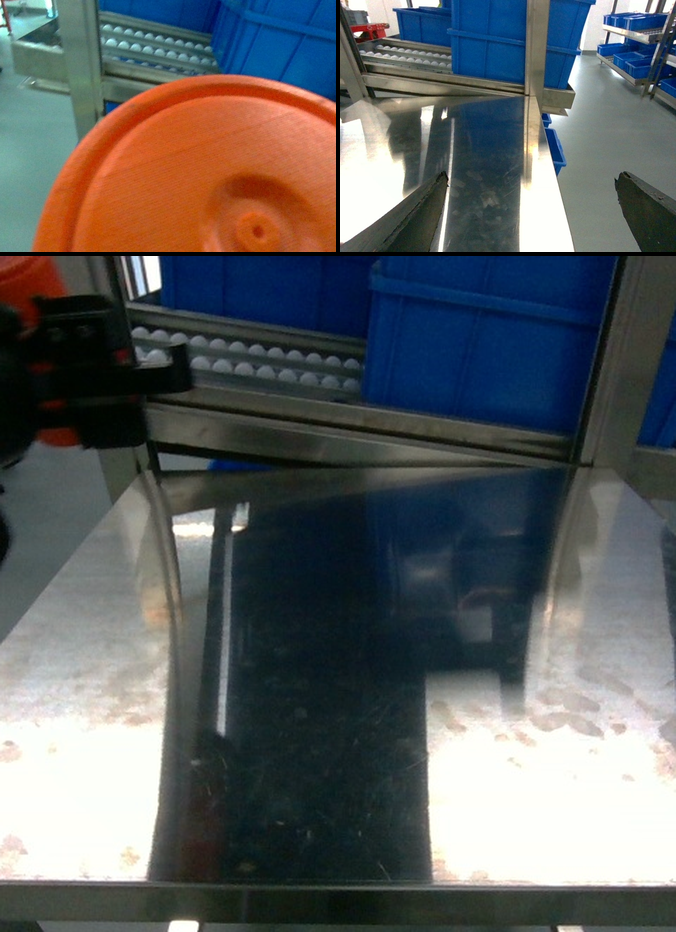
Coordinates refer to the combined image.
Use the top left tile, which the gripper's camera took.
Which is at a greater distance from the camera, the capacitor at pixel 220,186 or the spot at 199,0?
The spot at 199,0
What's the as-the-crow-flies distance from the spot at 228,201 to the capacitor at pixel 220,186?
0.6 cm
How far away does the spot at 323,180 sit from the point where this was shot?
8.1 cm
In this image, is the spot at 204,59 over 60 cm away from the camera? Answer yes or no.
Yes
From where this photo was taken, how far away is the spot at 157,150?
8.7 cm
